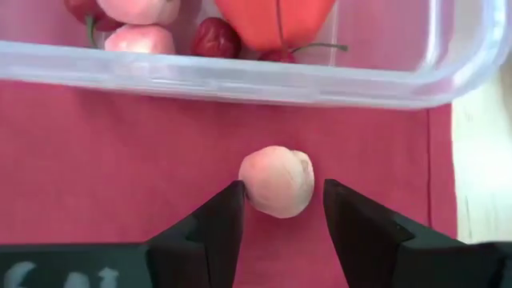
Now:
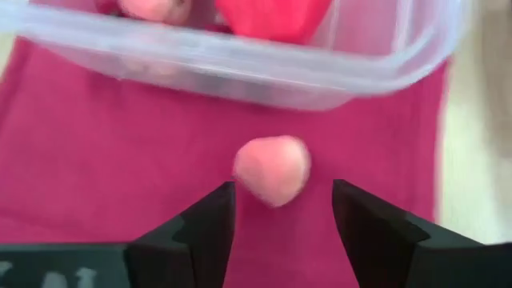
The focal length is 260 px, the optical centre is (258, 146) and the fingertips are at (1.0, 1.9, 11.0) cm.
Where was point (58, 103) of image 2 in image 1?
[49, 128]
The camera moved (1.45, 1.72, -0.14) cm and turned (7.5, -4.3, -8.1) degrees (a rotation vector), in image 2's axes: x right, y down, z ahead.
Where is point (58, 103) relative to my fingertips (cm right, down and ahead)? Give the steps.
Match in image 1: (49, 128)
Lens distortion: small
With the camera's turn undone = (49, 128) rotated by (-7.5, 4.3, 8.1) degrees = (83, 136)
Shift in y = 136 - 103 = 33 px
Pixels from centre = 136 - 146 = -10 px
Depth = (focal length · move down - pixels from centre · move ahead) / shift = (260 · 1.72 - (-10) · (-0.14)) / 33 = (447.2 - 1.4) / 33 = 445.8 / 33 = 13.5 cm
Right of the camera = (x - centre x) · depth / focal length = (58 - 258) · 13.5 / 260 = -10.4 cm
Down from the camera = (y - centre y) · depth / focal length = (103 - 146) · 13.5 / 260 = -2.2 cm
From the fingertips = (right, down, depth) - fingertips = (-10.4, -2.2, 13.5) - (1.0, 1.9, 11.0) = (-11.4, -4.1, 2.5) cm
Between the fingers? no
